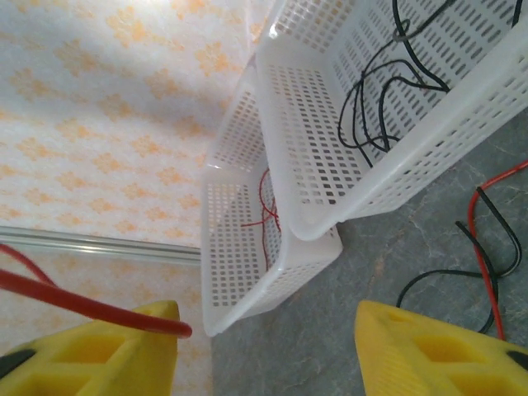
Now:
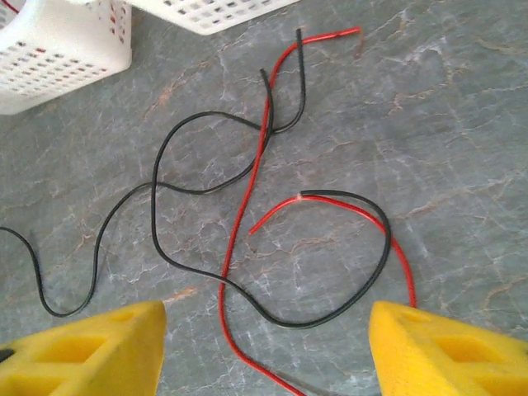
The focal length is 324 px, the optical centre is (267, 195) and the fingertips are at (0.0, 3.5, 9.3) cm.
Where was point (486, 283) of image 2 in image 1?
out of view
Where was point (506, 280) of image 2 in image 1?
out of view
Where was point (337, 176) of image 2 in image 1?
out of view
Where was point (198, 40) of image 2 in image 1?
[388, 213]
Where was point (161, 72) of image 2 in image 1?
[368, 248]
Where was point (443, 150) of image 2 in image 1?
out of view
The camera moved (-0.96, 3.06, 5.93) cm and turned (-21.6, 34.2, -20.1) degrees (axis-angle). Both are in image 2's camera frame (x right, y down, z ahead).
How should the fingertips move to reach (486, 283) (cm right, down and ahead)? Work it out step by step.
In image 1: out of view, so can't triangulate
Estimated depth ≈ 16.7 cm
Right of the camera ≈ 11.5 cm
Down from the camera ≈ 4.6 cm
Offset = (right, down, depth) - fingertips = (11.5, 4.6, 16.7) - (0.0, 3.5, 9.3) = (11.5, 1.1, 7.4) cm
Between the fingers? no
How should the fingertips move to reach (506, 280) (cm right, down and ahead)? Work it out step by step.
In image 1: out of view, so can't triangulate
Estimated depth ≈ 16.3 cm
Right of the camera ≈ 12.2 cm
Down from the camera ≈ 4.3 cm
Offset = (right, down, depth) - fingertips = (12.2, 4.3, 16.3) - (0.0, 3.5, 9.3) = (12.2, 0.8, 7.0) cm
Between the fingers? no
